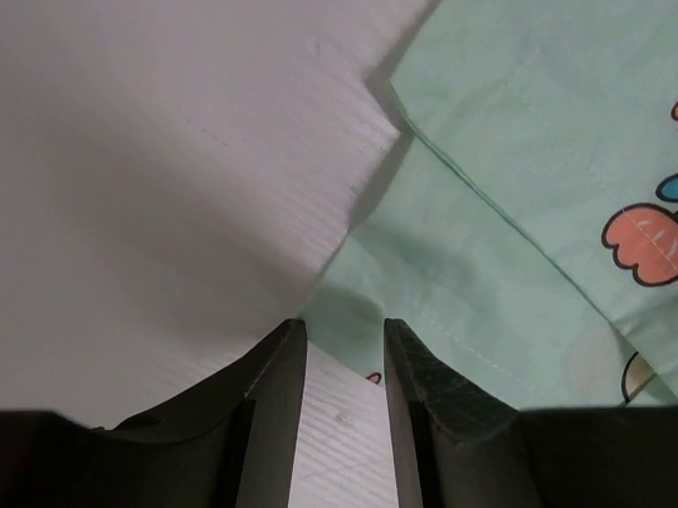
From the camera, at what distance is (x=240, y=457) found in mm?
74

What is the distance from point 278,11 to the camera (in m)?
0.13

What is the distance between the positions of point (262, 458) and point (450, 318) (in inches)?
3.45

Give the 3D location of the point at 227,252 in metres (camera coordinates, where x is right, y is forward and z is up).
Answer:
(-0.032, 0.141, 0.000)

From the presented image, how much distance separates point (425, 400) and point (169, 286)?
0.288 feet

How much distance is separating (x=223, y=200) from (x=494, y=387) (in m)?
0.11

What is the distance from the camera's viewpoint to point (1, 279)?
0.439 feet

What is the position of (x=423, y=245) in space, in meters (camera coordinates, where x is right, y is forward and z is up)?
(0.026, 0.150, 0.002)

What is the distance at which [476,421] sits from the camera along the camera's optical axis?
0.07 meters

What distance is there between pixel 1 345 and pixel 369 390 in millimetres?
108

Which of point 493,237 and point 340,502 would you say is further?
point 340,502

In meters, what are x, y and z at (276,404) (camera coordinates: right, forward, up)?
(-0.013, 0.103, -0.032)

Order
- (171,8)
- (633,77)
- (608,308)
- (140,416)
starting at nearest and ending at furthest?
(140,416)
(171,8)
(633,77)
(608,308)

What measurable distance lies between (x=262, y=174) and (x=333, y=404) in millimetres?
78

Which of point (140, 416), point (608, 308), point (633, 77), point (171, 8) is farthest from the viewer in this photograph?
point (608, 308)

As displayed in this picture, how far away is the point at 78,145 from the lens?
12.7 centimetres

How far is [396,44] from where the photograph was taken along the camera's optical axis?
0.13m

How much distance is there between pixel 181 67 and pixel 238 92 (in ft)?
0.05

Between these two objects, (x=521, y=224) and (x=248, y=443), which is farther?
(x=521, y=224)

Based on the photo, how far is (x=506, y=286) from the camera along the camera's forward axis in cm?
15.8

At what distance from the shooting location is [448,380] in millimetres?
92

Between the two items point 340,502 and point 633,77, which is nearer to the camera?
point 633,77

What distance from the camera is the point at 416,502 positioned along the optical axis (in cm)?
7.0
